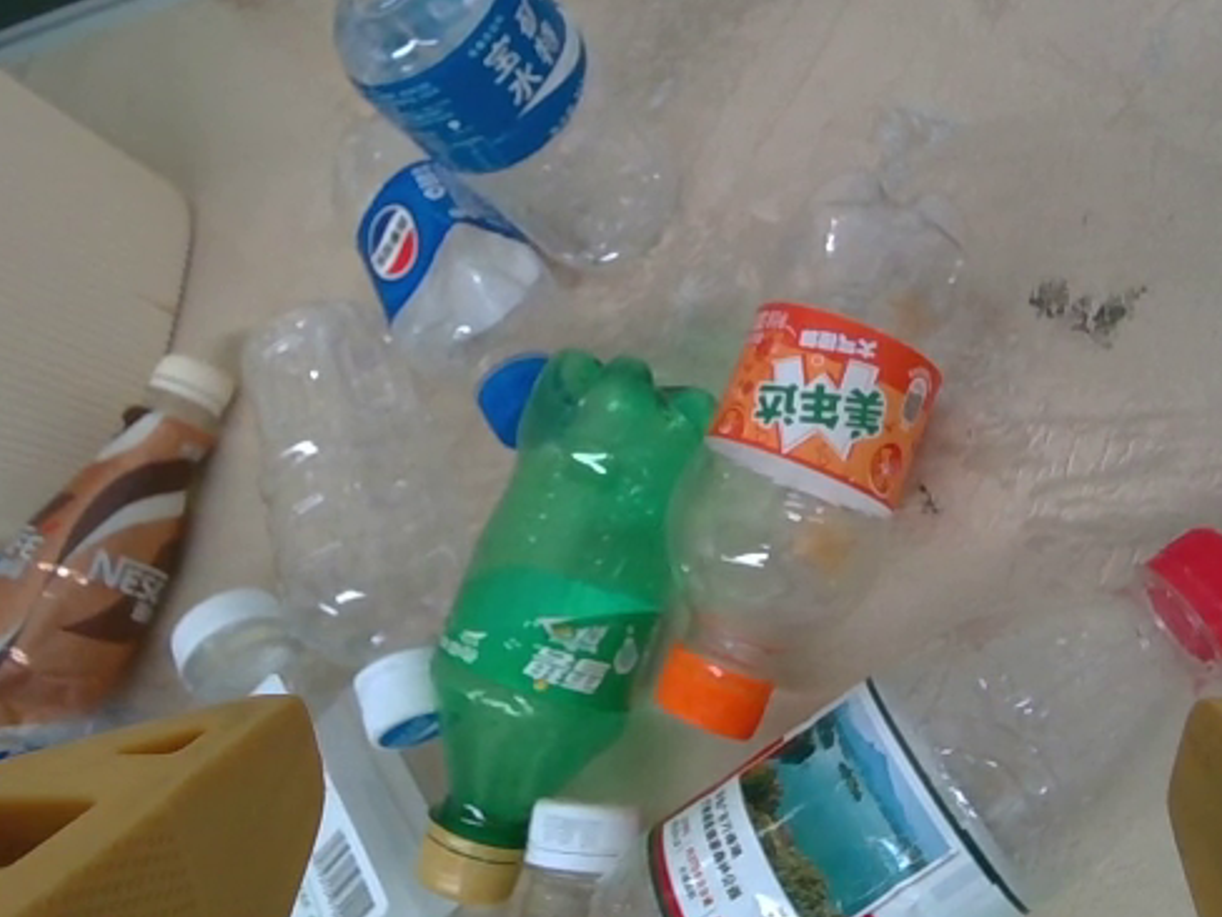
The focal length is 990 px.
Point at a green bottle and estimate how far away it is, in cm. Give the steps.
Pixel: (557, 595)
Edge pixels: (472, 841), (648, 372)
Apparent span = sqrt((648 - 472)**2 + (841 - 372)**2) = 501 px
Actual span ~ 14.3 cm
Depth = focal length * actual span / apparent span = 990 * 14.3 / 501 = 28.3 cm
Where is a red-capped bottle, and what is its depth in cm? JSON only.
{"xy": [945, 795], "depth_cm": 20.7}
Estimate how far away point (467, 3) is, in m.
0.277
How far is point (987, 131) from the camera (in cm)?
33.2
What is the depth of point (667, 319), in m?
0.363
